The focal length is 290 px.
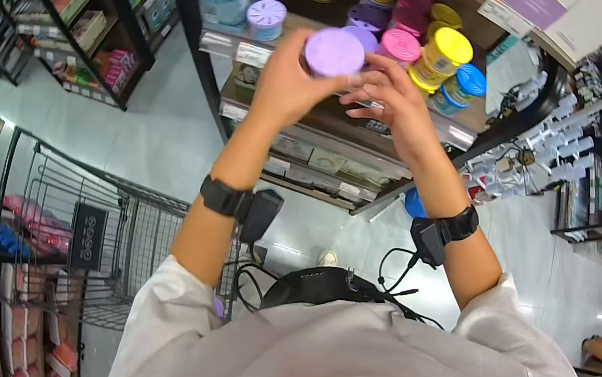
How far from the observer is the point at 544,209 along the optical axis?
162.8cm

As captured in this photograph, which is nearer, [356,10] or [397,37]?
[397,37]

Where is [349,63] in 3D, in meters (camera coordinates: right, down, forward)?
(0.058, -0.158, 0.341)

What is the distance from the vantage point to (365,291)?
1.544 ft

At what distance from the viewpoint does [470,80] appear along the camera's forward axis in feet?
1.386

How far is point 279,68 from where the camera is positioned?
1.074 ft

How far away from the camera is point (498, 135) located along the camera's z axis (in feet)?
1.566

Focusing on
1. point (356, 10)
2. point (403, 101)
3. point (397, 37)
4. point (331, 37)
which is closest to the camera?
point (403, 101)

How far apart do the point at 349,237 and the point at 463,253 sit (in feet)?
3.860

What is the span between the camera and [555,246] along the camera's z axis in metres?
1.609

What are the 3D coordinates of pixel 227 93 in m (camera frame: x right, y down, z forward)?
(-0.214, -0.267, 0.784)

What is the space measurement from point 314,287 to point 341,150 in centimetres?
52.1

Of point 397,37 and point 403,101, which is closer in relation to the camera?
point 403,101

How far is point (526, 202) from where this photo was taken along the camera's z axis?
1.620 m

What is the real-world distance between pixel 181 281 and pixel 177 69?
5.633ft

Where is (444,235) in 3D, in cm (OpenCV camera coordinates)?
(18.4, 6.1, 34.3)

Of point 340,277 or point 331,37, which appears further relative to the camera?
point 340,277

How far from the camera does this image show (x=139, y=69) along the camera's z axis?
5.066ft

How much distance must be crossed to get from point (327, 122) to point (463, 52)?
483 millimetres

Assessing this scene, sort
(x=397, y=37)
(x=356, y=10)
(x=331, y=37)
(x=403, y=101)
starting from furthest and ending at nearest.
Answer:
(x=356, y=10), (x=397, y=37), (x=331, y=37), (x=403, y=101)

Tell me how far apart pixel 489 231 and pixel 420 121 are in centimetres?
177.2

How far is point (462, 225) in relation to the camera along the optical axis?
32.8 centimetres

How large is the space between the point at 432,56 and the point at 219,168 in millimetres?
359
